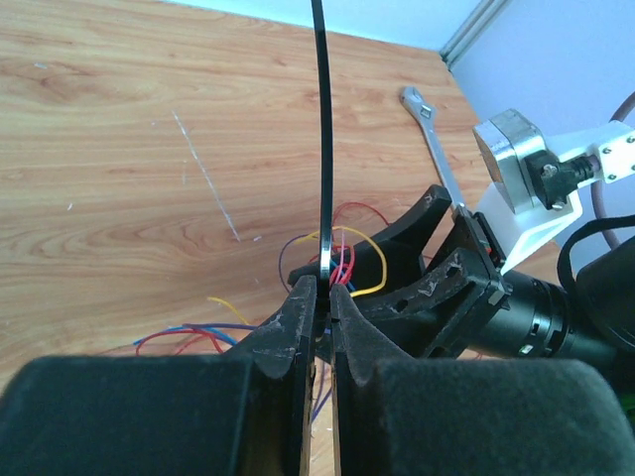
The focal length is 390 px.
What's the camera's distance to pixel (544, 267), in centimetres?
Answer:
60.3 centimetres
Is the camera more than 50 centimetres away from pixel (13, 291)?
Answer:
no
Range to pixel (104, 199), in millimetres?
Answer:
343 millimetres
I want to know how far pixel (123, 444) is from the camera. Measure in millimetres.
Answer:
30 millimetres
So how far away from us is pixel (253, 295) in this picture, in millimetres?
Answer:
365 millimetres
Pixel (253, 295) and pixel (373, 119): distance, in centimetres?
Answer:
34.7 centimetres
